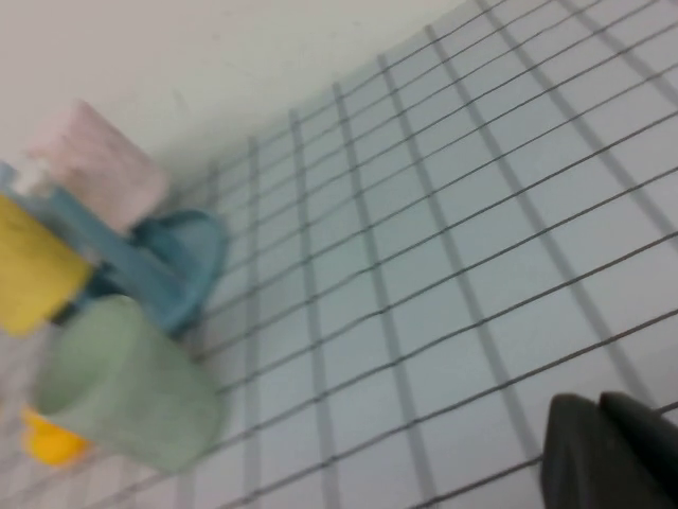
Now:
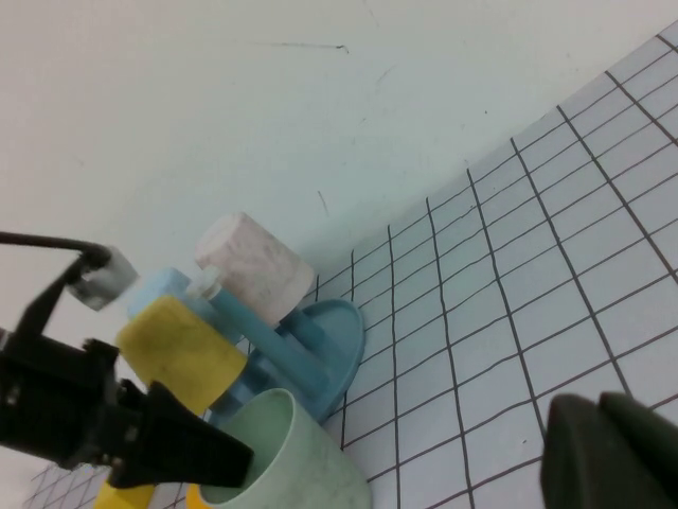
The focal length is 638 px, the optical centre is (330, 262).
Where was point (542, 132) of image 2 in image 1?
[415, 48]
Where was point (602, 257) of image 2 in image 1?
[460, 177]
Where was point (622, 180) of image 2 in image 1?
[486, 103]
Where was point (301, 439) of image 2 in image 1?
[144, 351]
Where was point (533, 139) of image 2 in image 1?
[405, 55]
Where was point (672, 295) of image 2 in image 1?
[521, 216]
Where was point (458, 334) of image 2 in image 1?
[317, 248]
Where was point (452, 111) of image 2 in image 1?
[326, 16]
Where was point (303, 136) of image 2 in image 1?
[162, 24]
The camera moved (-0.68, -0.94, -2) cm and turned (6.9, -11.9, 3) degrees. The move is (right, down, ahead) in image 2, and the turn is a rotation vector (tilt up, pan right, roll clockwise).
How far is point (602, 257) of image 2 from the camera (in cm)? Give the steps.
Same point in image 1: (460, 177)
Lens distortion: small
Corrected for the turn = (460, 177) rotated by (-6.9, 11.9, -3) degrees = (601, 241)
Shift in y = 241 - 257 = -16 px
Pixels from centre = 241 - 262 = -21 px
Depth = (focal length * move down - pixels from centre * move ahead) / shift = (638 * (-0.94) - (-21) * (-2)) / (-16) = (-599.72 - 42) / (-16) = -641.72 / (-16) = 40.1 cm
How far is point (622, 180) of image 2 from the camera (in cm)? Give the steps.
Same point in image 1: (486, 103)
Lens distortion: small
Corrected for the turn = (486, 103) rotated by (-6.9, 11.9, -3) degrees = (623, 162)
Shift in y = 162 - 180 = -18 px
Pixels from centre = 162 - 262 = -100 px
Depth = (focal length * move down - pixels from centre * move ahead) / shift = (638 * (-0.94) - (-100) * (-2)) / (-18) = (-599.72 - 200) / (-18) = -799.72 / (-18) = 44.4 cm
